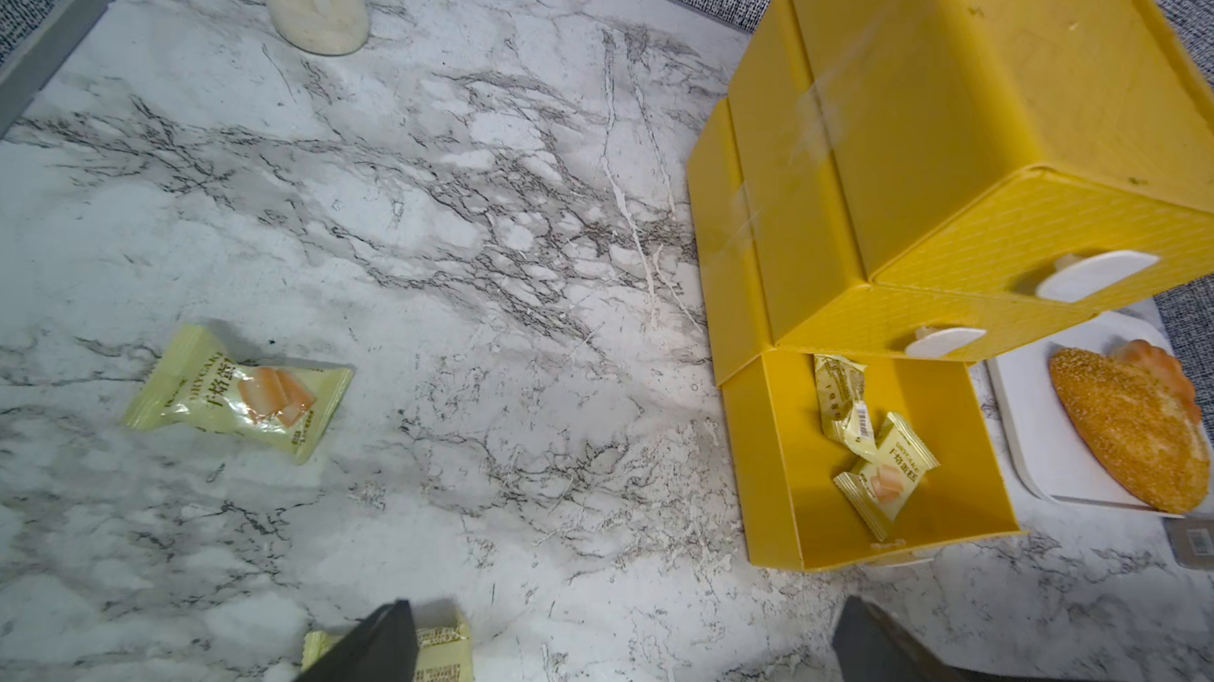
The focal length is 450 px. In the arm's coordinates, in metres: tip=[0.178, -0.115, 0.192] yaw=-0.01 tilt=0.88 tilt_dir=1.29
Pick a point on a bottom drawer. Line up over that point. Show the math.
Bottom drawer: pixel (930, 397)
Spot straight below the gripper: (519, 579)
Error right in the picture ≈ 0.314 m
Error up in the picture ≈ 0.124 m
Picture right, in the arm's axes = (cos(yaw), sin(yaw)) = (cos(-0.01), sin(-0.01)) = (1.000, -0.010)
Picture up, in the arm's axes = (-sin(yaw), cos(yaw)) = (0.010, 1.000)
Move = error right · picture right + error up · picture up = 0.314 · (1.000, -0.010) + 0.124 · (0.010, 1.000) = (0.315, 0.121) m
Target = tip + move = (0.178, -0.115) + (0.315, 0.121) = (0.493, 0.006) m
Length of the move = √(0.315² + 0.121²) = 0.337 m
Lined up before moving (within 0.02 m)? 0.337 ≥ 0.02, so no
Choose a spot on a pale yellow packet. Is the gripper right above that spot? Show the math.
Pale yellow packet: pixel (271, 405)
Spot straight below the gripper: (519, 579)
Error right in the picture ≈ -0.135 m
Error up in the picture ≈ 0.080 m
Picture right, in the arm's axes = (cos(yaw), sin(yaw)) = (cos(-0.01), sin(-0.01)) = (1.000, -0.010)
Picture up, in the arm's axes = (-sin(yaw), cos(yaw)) = (0.010, 1.000)
Move = error right · picture right + error up · picture up = -0.135 · (1.000, -0.010) + 0.080 · (0.010, 1.000) = (-0.134, 0.081) m
Target = tip + move = (0.178, -0.115) + (-0.134, 0.081) = (0.044, -0.034) m
Length of the move = √((-0.134)² + 0.081²) = 0.157 m
Lined up (within 0.02 m)? 0.157 ≥ 0.02, so no
